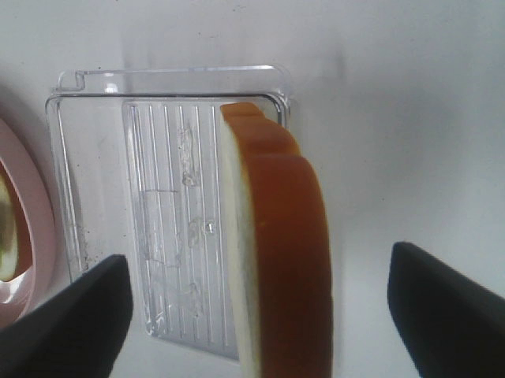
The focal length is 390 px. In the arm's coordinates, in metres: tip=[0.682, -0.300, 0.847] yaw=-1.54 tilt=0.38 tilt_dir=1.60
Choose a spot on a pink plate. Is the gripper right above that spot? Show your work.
Pink plate: at (21, 293)
Going straight down, the gripper lands at: (321, 166)
Offset right in the picture ≈ -0.236 m
Offset up in the picture ≈ -0.139 m
Picture right, in the arm's axes = (cos(yaw), sin(yaw)) = (cos(-1.54), sin(-1.54)) = (0.031, -1.000)
Picture up, in the arm's axes = (-sin(yaw), cos(yaw)) = (1.000, 0.031)
Move = offset right × picture right + offset up × picture up = -0.236 × (0.031, -1.000) + (-0.139) × (1.000, 0.031) = (-0.146, 0.232) m
Target = tip + move = (0.682, -0.300) + (-0.146, 0.232) = (0.536, -0.068) m
Distance to move = √((-0.146)² + 0.232²) = 0.274 m
Lined up (within 0.02 m)? 0.274 ≥ 0.02, so no
